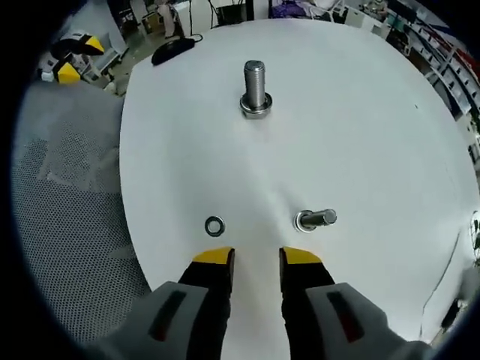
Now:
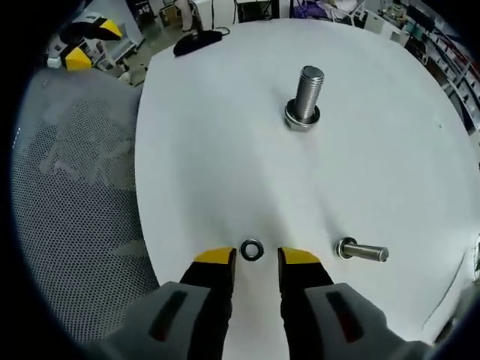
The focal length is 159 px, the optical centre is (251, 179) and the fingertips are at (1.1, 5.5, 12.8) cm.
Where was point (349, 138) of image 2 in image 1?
[305, 120]
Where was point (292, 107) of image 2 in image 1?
[246, 99]
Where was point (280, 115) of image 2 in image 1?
[238, 108]
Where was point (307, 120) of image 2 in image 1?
[260, 107]
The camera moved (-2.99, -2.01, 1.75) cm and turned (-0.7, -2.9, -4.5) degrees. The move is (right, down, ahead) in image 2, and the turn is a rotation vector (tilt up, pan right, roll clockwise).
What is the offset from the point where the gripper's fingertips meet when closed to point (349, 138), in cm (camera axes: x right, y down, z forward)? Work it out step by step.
In image 1: (305, 120)
Lens distortion: too large to triangulate
Depth by eye ≈ 14.7 cm
Right of the camera ≈ 10.8 cm
Down from the camera ≈ -4.6 cm
Offset = (right, down, depth) - fingertips = (10.8, -4.6, 14.7) - (1.1, 5.5, 12.8) = (9.7, -10.1, 1.9) cm
Between the fingers? no
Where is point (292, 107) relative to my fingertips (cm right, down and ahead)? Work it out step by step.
In image 1: (246, 99)
Lens distortion: too large to triangulate
Depth by eye ≈ 14.1 cm
Right of the camera ≈ 4.0 cm
Down from the camera ≈ -7.1 cm
Offset = (right, down, depth) - fingertips = (4.0, -7.1, 14.1) - (1.1, 5.5, 12.8) = (2.9, -12.6, 1.3) cm
Between the fingers? no
